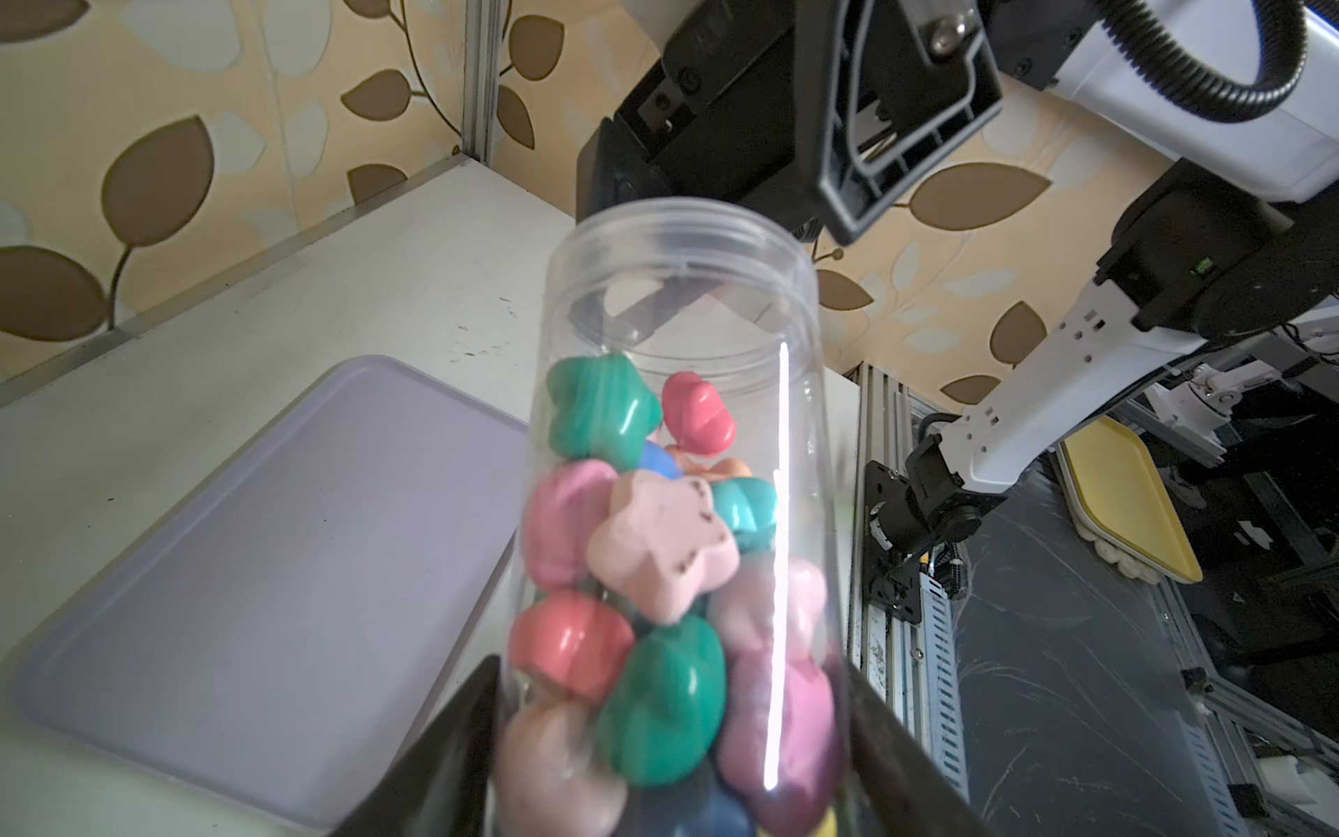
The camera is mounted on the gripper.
estimated width of the lilac tray (centimeters) = 22.1
the lilac tray at pixel x=248, y=660 → the jar at pixel x=690, y=730 length (centimeters) = 38.3
the jar depth from viewpoint (centimeters) = 6.7
